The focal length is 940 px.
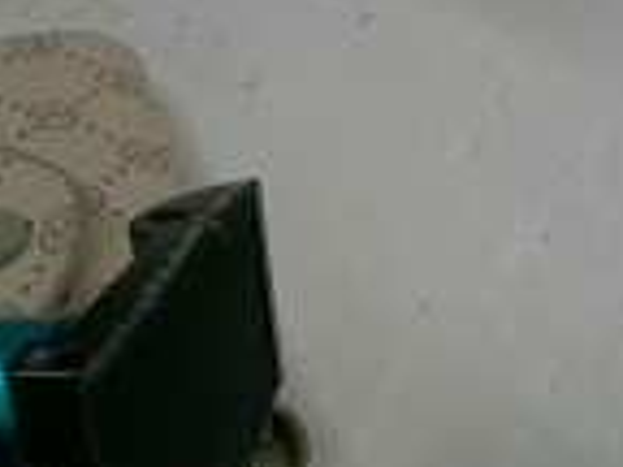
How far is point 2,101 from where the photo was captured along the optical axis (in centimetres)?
18.5

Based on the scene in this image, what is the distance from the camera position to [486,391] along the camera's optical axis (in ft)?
0.51

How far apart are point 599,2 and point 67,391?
0.18 metres

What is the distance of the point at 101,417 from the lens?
0.08 metres

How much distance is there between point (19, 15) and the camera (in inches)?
9.93

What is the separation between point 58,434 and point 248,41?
167mm

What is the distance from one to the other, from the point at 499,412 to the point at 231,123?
9.3 centimetres

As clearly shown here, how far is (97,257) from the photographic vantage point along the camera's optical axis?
15.4cm

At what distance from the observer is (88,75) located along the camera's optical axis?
0.638 ft

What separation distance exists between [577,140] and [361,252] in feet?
0.17

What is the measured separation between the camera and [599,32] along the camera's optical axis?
0.701 feet

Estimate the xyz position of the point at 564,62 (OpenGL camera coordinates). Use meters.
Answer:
(0.057, 0.039, -0.209)

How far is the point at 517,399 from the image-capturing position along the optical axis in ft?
0.51

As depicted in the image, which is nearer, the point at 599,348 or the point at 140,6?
the point at 599,348

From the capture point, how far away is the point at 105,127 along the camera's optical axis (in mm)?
183

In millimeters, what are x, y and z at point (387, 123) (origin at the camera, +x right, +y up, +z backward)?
(17, 24, -205)

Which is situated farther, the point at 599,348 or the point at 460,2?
the point at 460,2

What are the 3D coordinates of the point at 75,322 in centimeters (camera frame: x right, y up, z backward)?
(-1.9, -0.8, -8.5)

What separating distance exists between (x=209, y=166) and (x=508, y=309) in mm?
73

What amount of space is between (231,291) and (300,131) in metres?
0.11
